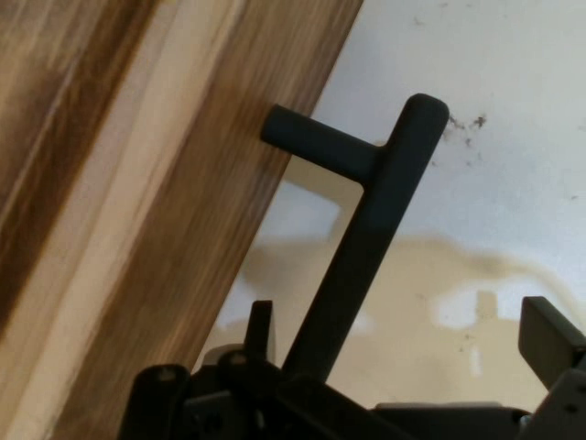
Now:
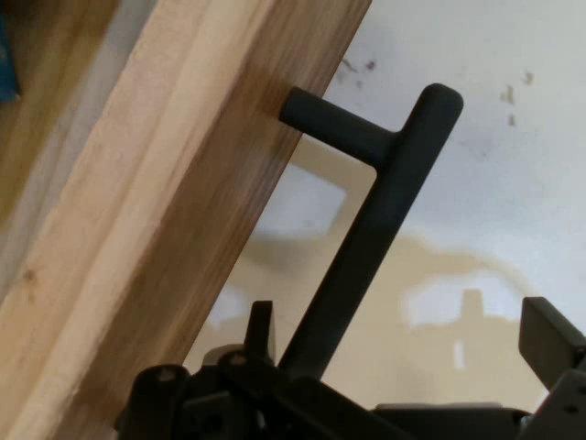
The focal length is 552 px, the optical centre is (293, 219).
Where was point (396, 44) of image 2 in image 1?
[509, 98]
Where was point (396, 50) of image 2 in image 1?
[509, 105]
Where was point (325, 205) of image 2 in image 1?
[440, 276]
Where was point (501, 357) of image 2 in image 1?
out of view
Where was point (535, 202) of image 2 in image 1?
out of view
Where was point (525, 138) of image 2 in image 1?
out of view
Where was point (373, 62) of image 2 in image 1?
[484, 119]
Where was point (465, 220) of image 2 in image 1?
out of view
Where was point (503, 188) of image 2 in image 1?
out of view
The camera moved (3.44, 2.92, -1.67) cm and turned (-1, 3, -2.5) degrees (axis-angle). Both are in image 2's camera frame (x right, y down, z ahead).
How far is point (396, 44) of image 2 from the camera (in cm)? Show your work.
Same point in image 1: (509, 98)
Lens distortion: small
With the camera's turn undone = (509, 98) rotated by (1, -3, 2.5) degrees = (482, 99)
Shift in x = 482 − 396 = 86 px
Pixels from centre = 482 − 293 = 189 px
Depth = (focal length × move right − pixels from centre × move ahead) / shift = (552 × 3.44 − 189 × (-1.67)) / 86 = (1898.88 − (-315.63)) / 86 = 2214.51 / 86 = 25.8 cm
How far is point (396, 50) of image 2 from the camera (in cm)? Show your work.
Same point in image 1: (509, 105)
Lens distortion: small
With the camera's turn undone = (509, 105) rotated by (1, -3, 2.5) degrees = (482, 106)
Shift in x = 482 − 396 = 86 px
Pixels from centre = 482 − 293 = 189 px
Depth = (focal length × move right − pixels from centre × move ahead) / shift = (552 × 3.44 − 189 × (-1.67)) / 86 = (1898.88 − (-315.63)) / 86 = 2214.51 / 86 = 25.8 cm
